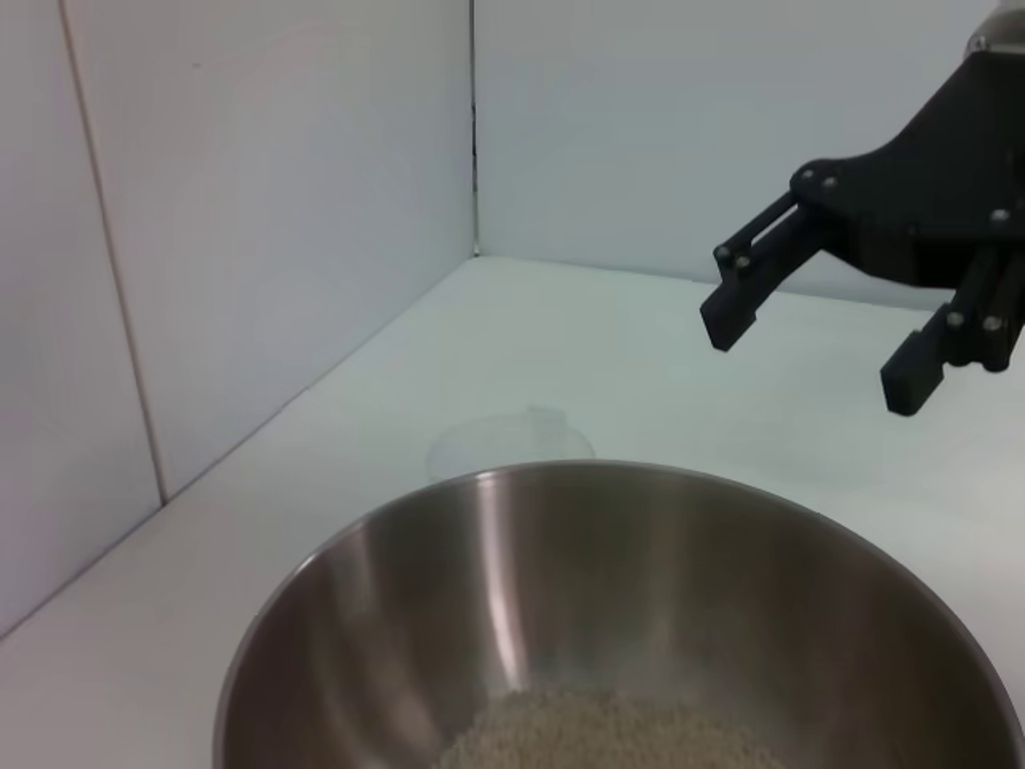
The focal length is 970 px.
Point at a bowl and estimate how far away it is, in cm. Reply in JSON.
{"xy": [482, 595], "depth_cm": 38.6}
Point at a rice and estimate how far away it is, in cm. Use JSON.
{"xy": [609, 729], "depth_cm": 37.6}
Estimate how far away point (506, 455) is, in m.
0.553
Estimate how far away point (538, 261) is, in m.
0.816
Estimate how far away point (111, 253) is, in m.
0.445
